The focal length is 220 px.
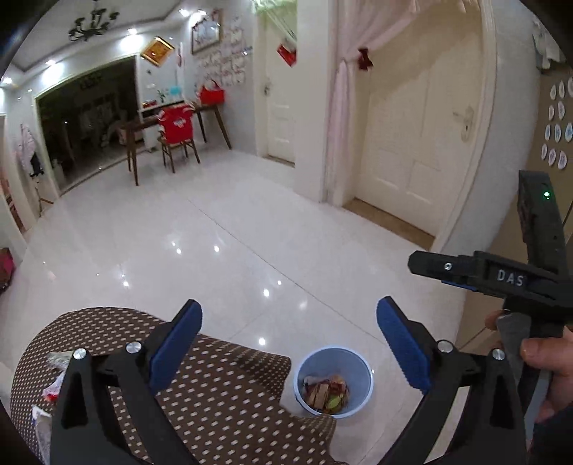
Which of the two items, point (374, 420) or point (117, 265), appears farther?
point (117, 265)

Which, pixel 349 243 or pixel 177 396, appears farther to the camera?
pixel 349 243

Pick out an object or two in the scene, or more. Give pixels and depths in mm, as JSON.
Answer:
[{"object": "glossy white tiled floor", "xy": [233, 250], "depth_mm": 1376}, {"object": "red cover", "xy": [177, 125], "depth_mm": 2103}, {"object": "light blue bin", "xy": [358, 372], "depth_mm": 625}, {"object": "closed door", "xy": [412, 143], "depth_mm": 1340}]

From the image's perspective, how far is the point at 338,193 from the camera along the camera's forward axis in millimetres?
1751

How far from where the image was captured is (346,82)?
1153mm

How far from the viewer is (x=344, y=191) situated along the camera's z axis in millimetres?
1760

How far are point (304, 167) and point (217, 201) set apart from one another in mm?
805

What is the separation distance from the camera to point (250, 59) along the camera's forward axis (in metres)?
1.93

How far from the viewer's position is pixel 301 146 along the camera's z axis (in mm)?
1663

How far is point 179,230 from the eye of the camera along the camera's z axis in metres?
1.52

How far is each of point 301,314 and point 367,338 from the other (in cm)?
34.3

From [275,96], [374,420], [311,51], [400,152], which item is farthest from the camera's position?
[275,96]

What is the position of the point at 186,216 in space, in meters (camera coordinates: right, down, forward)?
(-0.838, -0.195, 1.665)

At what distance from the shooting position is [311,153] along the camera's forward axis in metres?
1.63

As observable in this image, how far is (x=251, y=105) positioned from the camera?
7.666ft

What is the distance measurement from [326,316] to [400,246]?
2.603 ft

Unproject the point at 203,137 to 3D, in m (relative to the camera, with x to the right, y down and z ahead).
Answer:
(-1.493, -1.787, 3.347)

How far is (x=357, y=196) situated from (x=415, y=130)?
820mm
